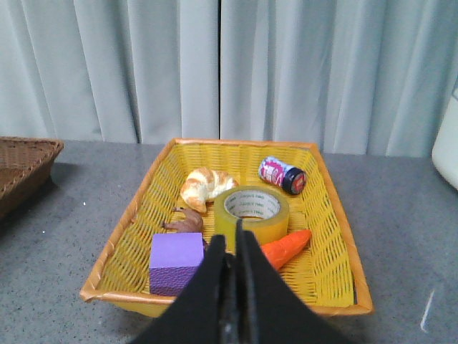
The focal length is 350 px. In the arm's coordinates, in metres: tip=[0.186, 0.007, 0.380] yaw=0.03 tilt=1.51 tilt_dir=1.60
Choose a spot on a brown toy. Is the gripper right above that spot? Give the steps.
Brown toy: at (182, 223)
Going straight down, the gripper lands: below the image
Gap right in the image ≈ -0.072 m
Gap up in the image ≈ 0.331 m
Image right, in the arm's axes = (cos(yaw), sin(yaw)) = (cos(0.03), sin(0.03)) = (1.000, 0.030)
Image up, in the arm's axes = (-sin(yaw), cos(yaw)) = (-0.030, 1.000)
Move = gap right * image right + gap up * image up = -0.072 * (1.000, 0.030) + 0.331 * (-0.030, 1.000) = (-0.082, 0.329) m
New position = tip + move = (0.186, 0.007) + (-0.082, 0.329) = (0.104, 0.336) m
Distance to move = sqrt((-0.082)^2 + 0.329^2) = 0.339 m
Lined up (within 0.02 m)? 0.339 >= 0.02, so no
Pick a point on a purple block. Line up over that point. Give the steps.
Purple block: at (176, 260)
Going straight down, the gripper lands: below the image
Gap right in the image ≈ -0.062 m
Gap up in the image ≈ 0.218 m
Image right, in the arm's axes = (cos(yaw), sin(yaw)) = (cos(0.03), sin(0.03)) = (1.000, 0.030)
Image up, in the arm's axes = (-sin(yaw), cos(yaw)) = (-0.030, 1.000)
Move = gap right * image right + gap up * image up = -0.062 * (1.000, 0.030) + 0.218 * (-0.030, 1.000) = (-0.069, 0.216) m
New position = tip + move = (0.186, 0.007) + (-0.069, 0.216) = (0.117, 0.223) m
Distance to move = sqrt((-0.069)^2 + 0.216^2) = 0.227 m
Lined up to begin with (within 0.02 m)? 0.227 >= 0.02, so no
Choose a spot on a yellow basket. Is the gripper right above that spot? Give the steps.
Yellow basket: at (337, 215)
Going straight down, the gripper lands: below the image
Gap right in the image ≈ 0.140 m
Gap up in the image ≈ 0.312 m
Image right, in the arm's axes = (cos(yaw), sin(yaw)) = (cos(0.03), sin(0.03)) = (1.000, 0.030)
Image up, in the arm's axes = (-sin(yaw), cos(yaw)) = (-0.030, 1.000)
Move = gap right * image right + gap up * image up = 0.140 * (1.000, 0.030) + 0.312 * (-0.030, 1.000) = (0.131, 0.316) m
New position = tip + move = (0.186, 0.007) + (0.131, 0.316) = (0.317, 0.323) m
Distance to move = sqrt(0.131^2 + 0.316^2) = 0.342 m
Lined up (within 0.02 m)? 0.342 >= 0.02, so no
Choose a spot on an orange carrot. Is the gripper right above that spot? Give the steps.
Orange carrot: at (285, 248)
Going straight down, the gripper lands: below the image
Gap right in the image ≈ 0.068 m
Gap up in the image ≈ 0.280 m
Image right, in the arm's axes = (cos(yaw), sin(yaw)) = (cos(0.03), sin(0.03)) = (1.000, 0.030)
Image up, in the arm's axes = (-sin(yaw), cos(yaw)) = (-0.030, 1.000)
Move = gap right * image right + gap up * image up = 0.068 * (1.000, 0.030) + 0.280 * (-0.030, 1.000) = (0.060, 0.282) m
New position = tip + move = (0.186, 0.007) + (0.060, 0.282) = (0.246, 0.289) m
Distance to move = sqrt(0.060^2 + 0.282^2) = 0.288 m
Lined up (within 0.02 m)? 0.288 >= 0.02, so no
